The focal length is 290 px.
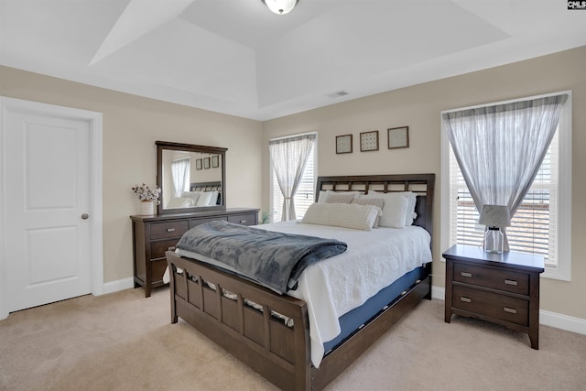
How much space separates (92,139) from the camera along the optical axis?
350 cm

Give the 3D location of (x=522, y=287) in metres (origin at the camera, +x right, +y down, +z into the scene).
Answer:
(1.92, 0.77, 2.41)

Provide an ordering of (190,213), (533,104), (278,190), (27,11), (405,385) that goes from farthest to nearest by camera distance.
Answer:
(278,190)
(190,213)
(533,104)
(27,11)
(405,385)

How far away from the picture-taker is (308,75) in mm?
3609

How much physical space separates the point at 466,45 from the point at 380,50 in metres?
0.77

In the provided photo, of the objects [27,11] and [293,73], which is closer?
[27,11]

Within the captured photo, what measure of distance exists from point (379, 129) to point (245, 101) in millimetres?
1975

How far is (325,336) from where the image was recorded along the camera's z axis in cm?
165

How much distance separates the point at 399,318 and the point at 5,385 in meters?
3.02

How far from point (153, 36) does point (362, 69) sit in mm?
2252

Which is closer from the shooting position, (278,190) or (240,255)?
(240,255)

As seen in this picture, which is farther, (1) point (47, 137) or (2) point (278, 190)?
(2) point (278, 190)

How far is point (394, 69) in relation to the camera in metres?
3.06

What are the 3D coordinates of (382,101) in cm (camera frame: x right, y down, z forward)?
(119, -126, 385)

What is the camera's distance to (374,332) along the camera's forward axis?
7.32 feet

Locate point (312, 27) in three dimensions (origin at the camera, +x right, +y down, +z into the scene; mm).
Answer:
(208, -1769, 3043)

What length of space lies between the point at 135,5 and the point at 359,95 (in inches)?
108

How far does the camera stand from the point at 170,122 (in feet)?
13.6

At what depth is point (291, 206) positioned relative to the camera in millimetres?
4922

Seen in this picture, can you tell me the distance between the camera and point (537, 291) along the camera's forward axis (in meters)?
2.33

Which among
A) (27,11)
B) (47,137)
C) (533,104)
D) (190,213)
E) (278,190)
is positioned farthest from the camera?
(278,190)

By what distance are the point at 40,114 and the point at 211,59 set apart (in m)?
1.95

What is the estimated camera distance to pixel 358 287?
6.56 ft
